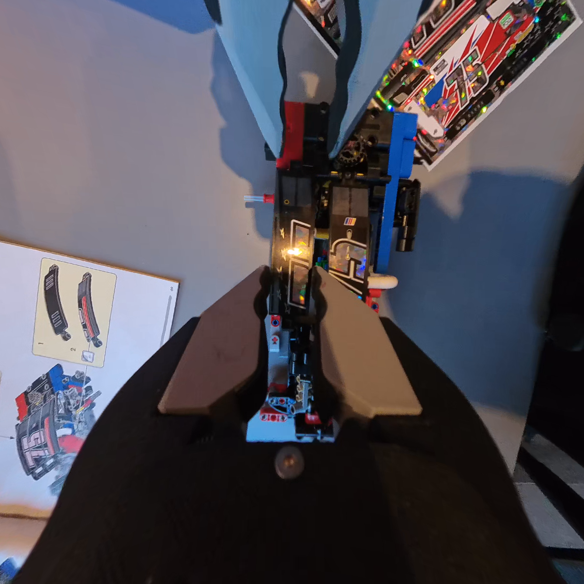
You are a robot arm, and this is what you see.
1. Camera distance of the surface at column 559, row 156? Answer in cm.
Looks like 21.0 cm.
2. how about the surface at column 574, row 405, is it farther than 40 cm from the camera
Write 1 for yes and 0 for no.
0
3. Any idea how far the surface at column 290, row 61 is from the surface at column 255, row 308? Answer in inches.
It's about 8.0 in.
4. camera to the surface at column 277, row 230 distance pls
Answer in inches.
5.5 in from the camera.
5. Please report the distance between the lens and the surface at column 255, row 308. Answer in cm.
About 10.0 cm from the camera.
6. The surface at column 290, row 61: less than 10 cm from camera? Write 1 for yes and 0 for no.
0
